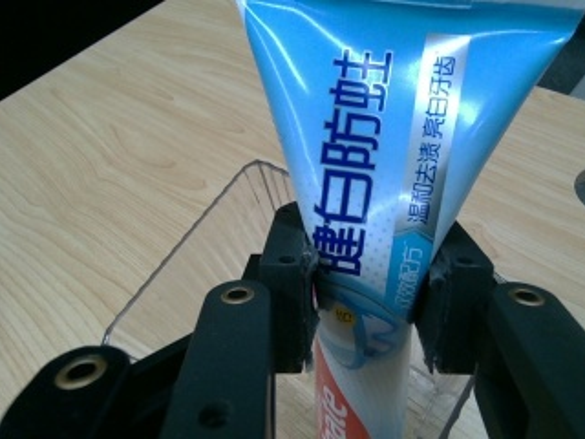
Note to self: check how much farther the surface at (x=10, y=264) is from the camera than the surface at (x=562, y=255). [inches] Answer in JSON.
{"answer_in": 3.3}
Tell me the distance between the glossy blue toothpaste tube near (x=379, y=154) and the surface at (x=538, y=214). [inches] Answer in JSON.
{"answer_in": 9.1}
